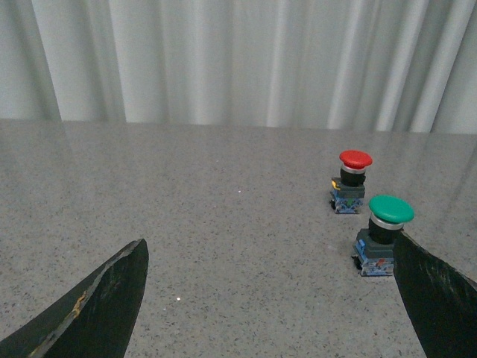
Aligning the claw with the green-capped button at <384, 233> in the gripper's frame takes 123 mm to the right and 104 mm down.
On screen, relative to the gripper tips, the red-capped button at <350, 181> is higher.
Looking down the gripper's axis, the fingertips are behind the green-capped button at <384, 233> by 131 mm.
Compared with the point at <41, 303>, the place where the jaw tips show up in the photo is higher.
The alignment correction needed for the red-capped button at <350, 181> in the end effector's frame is 130 mm to the right and 111 mm down.
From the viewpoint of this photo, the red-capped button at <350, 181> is 365 mm away.
